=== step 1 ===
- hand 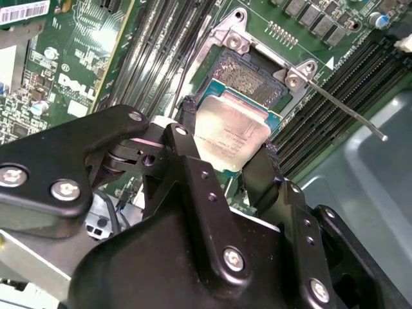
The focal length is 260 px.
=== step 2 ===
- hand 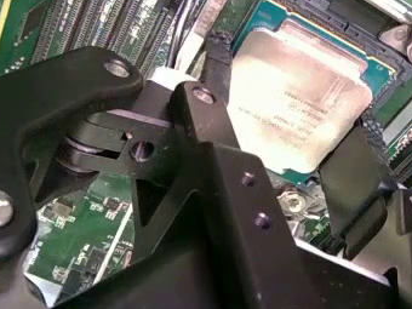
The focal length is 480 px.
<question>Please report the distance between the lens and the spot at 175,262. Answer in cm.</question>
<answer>7.2 cm.</answer>
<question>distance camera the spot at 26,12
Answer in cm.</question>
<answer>12.5 cm.</answer>
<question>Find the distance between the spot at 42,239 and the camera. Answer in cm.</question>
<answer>21.2 cm.</answer>
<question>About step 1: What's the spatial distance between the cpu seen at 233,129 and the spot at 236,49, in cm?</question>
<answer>5.2 cm.</answer>
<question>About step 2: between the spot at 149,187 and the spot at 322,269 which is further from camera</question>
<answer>The spot at 149,187.</answer>
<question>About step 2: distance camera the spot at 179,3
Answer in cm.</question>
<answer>13.7 cm.</answer>
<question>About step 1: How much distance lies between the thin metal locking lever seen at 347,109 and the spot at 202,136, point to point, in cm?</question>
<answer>7.7 cm.</answer>
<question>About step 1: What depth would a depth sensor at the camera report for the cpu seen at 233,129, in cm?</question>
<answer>14.3 cm.</answer>
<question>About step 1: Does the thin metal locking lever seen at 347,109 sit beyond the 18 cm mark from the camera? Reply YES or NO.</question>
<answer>NO.</answer>
